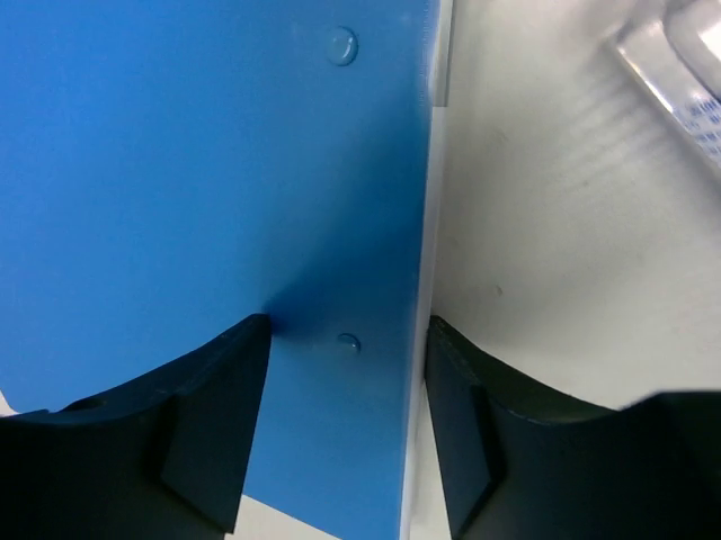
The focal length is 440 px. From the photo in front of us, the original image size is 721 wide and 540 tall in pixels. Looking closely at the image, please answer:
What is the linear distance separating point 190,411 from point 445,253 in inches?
3.36

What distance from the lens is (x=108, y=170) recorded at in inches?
5.92

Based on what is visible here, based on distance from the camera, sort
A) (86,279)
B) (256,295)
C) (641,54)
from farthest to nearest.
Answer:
(86,279) → (256,295) → (641,54)

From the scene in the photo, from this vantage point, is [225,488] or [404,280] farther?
[404,280]

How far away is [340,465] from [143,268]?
10.8cm

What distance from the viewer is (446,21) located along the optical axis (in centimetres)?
10.3

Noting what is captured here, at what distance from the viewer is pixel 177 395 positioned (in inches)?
3.11

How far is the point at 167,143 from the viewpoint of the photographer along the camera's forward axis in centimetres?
13.8

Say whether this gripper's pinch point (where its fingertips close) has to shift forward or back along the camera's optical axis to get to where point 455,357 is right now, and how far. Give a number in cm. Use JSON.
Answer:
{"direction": "back", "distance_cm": 4.6}

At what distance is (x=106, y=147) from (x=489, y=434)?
0.486ft

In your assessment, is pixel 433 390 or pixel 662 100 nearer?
pixel 662 100

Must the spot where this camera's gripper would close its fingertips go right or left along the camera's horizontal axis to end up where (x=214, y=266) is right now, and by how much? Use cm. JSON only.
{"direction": "left", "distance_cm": 4.5}

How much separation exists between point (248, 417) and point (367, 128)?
84 mm

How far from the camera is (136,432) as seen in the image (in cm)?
6.3

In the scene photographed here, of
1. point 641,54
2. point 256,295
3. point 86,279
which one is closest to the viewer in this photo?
point 641,54

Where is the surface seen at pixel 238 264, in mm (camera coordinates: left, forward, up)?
(42, 148, 4)

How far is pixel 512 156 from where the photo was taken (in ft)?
0.384

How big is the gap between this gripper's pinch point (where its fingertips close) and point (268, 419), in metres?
0.058

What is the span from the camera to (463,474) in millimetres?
91

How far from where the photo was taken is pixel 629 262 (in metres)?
0.121

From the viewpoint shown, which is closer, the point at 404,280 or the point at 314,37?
the point at 314,37

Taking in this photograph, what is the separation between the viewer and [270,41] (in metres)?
0.113

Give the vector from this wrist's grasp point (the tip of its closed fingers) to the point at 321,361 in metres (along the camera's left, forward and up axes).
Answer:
(0.009, 0.004, -0.014)

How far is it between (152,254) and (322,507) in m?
0.129

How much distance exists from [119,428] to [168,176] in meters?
0.104

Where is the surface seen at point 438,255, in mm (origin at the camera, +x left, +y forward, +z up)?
(-23, 137, 6)

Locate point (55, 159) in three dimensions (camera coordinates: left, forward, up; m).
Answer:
(0.111, 0.157, 0.042)
